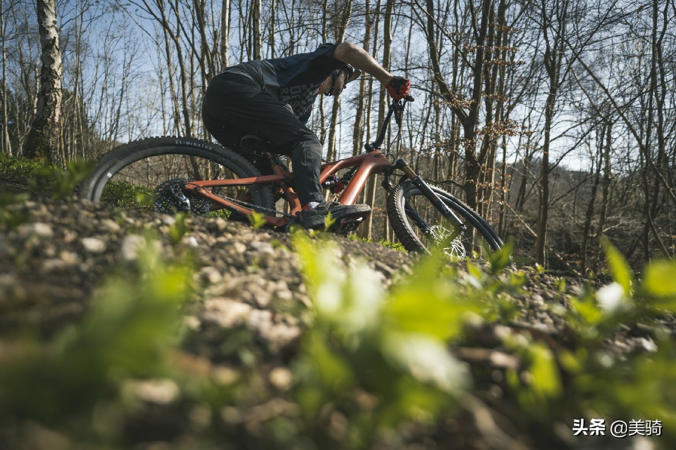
Query: Say the depth of the spot at pixel [311, 187].
Result: 6 ft from the camera.
Query: Say the depth of the mountain bike at [274, 185].
Result: 6 ft from the camera.
Query: Say the depth of the front suspension fork at [429, 197].
Result: 7 ft from the camera.
Query: Say the depth of the spot at pixel [391, 378].
Result: 2 ft from the camera.
Query: Say the depth of the cyclist at [289, 111].
Result: 6 ft from the camera.
Query: Say the depth of the orange bike frame at [291, 196].
Result: 6 ft from the camera.
Query: The shoe at [336, 214] — depth?
Result: I'd say 6 ft.
